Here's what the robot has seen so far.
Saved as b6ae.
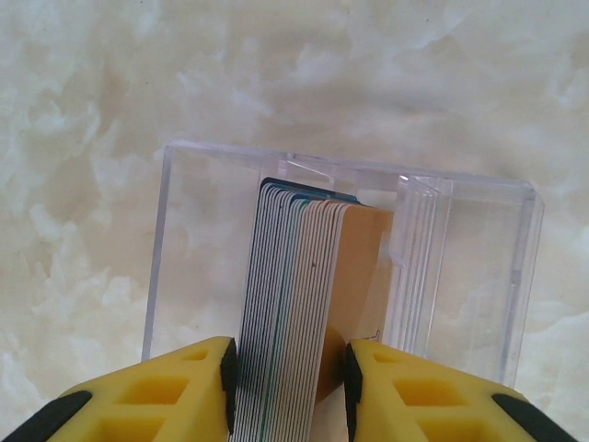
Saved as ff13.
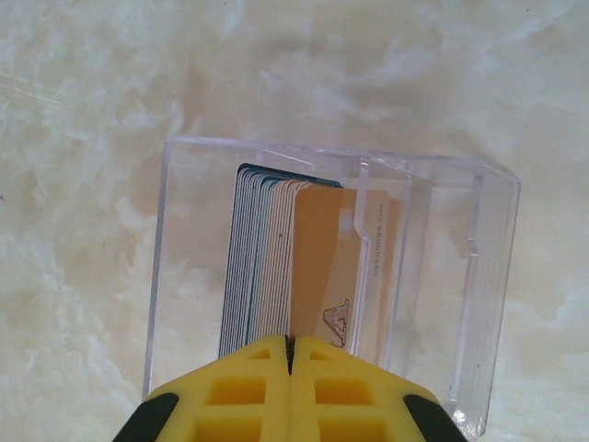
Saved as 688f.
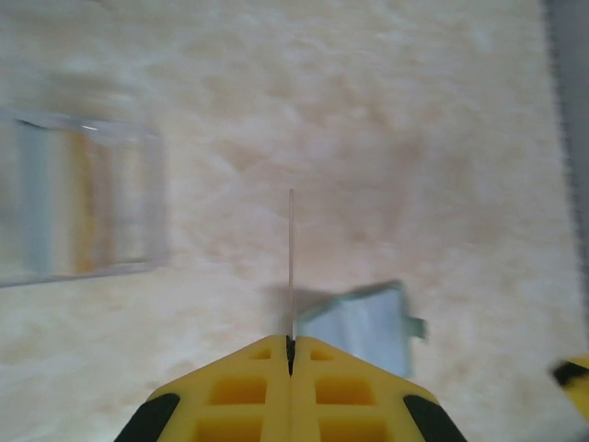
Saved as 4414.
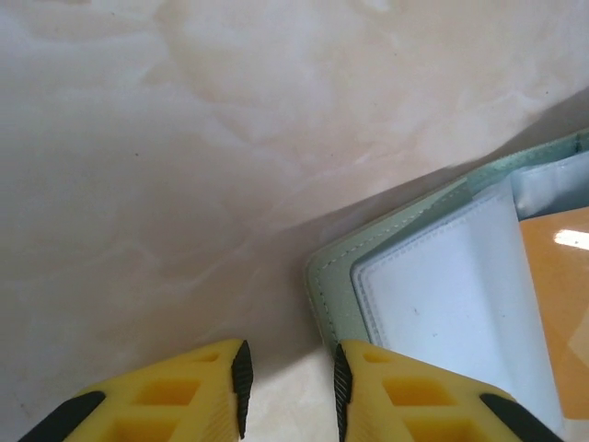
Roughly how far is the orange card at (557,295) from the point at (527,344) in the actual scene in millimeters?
21mm
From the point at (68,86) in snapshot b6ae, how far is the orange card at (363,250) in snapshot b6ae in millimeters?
189mm
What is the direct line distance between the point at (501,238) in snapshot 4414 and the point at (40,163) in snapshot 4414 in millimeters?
126mm
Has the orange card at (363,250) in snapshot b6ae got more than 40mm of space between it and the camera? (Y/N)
Y
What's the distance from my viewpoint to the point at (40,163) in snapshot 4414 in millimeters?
71mm
